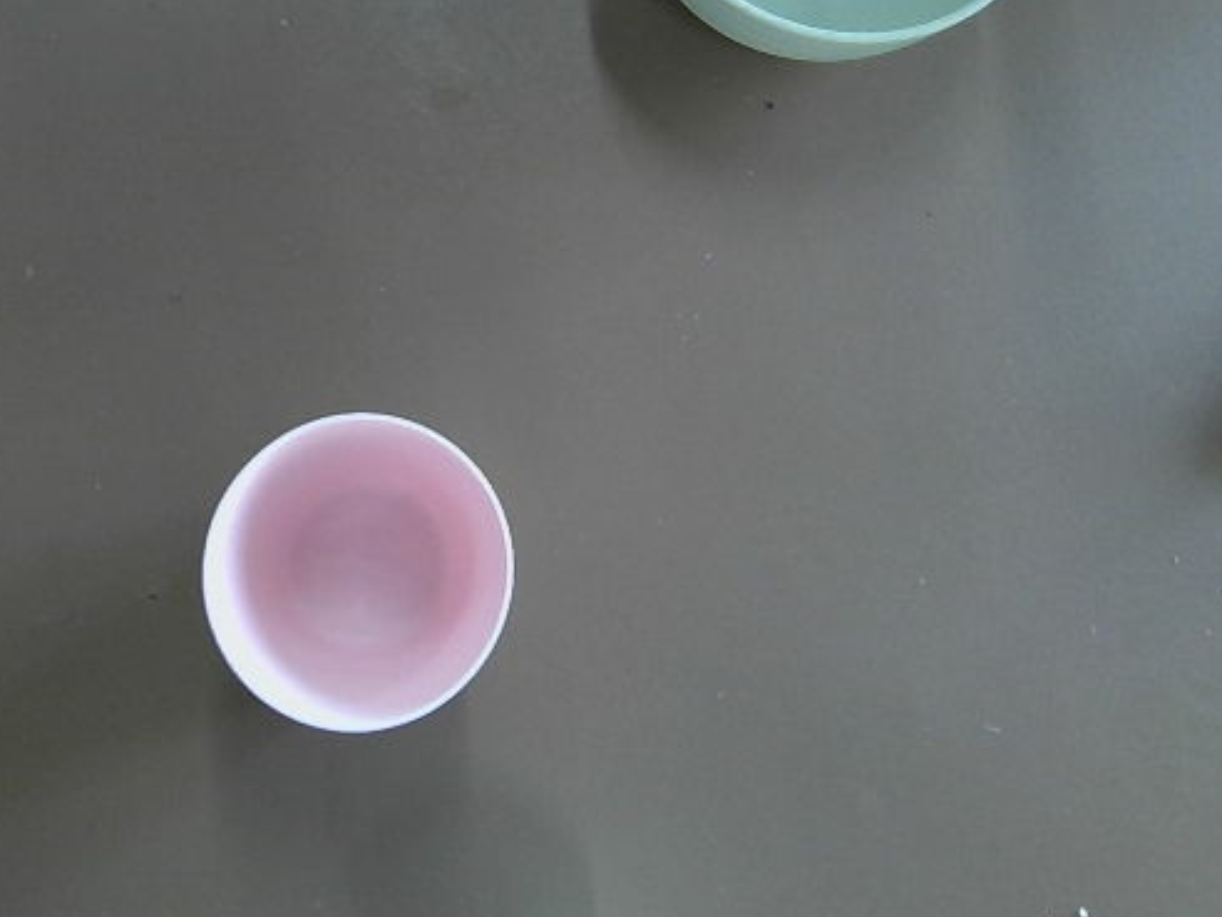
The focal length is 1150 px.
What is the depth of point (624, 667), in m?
0.36
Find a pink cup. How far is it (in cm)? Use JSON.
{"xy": [358, 538], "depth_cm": 36.5}
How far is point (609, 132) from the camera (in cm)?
39.2
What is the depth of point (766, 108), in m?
0.40
